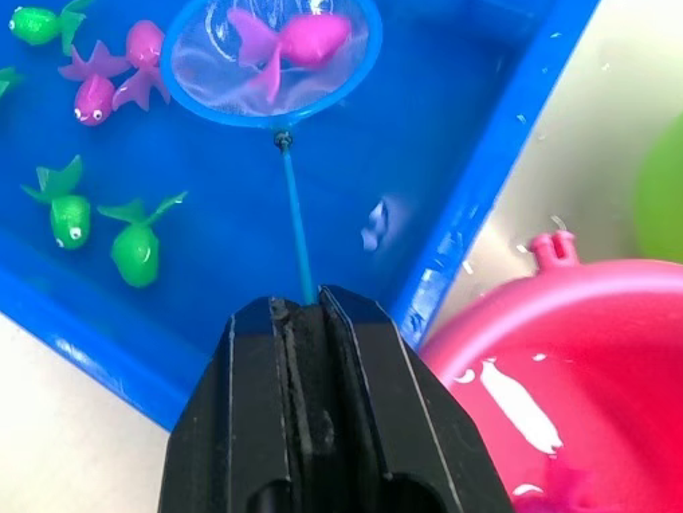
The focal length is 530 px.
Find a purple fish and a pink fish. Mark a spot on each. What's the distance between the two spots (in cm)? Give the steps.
Purple fish: pixel (94, 100), depth ≈ 22.1 cm
Pink fish: pixel (144, 39), depth ≈ 22.0 cm
Difference in the image plane ≈ 3.3 cm
Depth difference = 22.1 - 22.0 = 0.1 cm
Straight-line distance = √(difference in the image plane² + depth difference²) = √(3.3² + 0.1²) = 3.3 cm
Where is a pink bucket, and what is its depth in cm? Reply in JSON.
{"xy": [570, 364], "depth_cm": 17.3}
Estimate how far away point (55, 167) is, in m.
0.23
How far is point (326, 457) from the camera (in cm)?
6.1
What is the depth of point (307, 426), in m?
0.06
